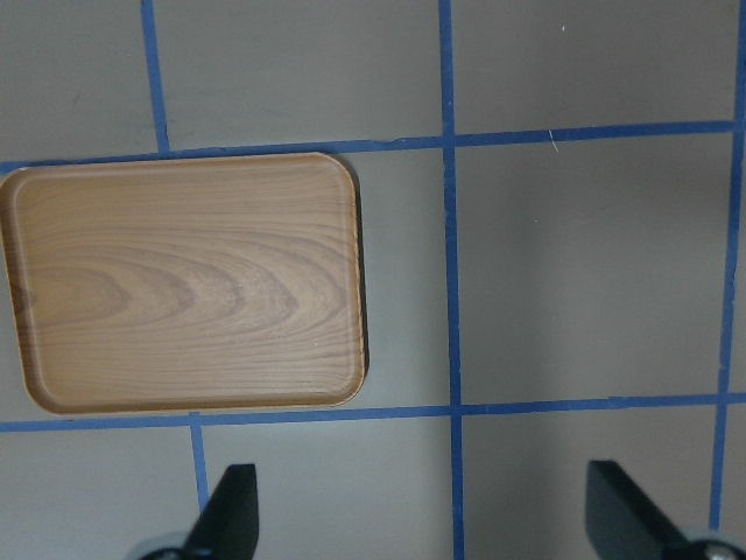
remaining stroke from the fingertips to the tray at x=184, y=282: 32.5 cm.
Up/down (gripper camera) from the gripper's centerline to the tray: Up.
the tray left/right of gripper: Left.
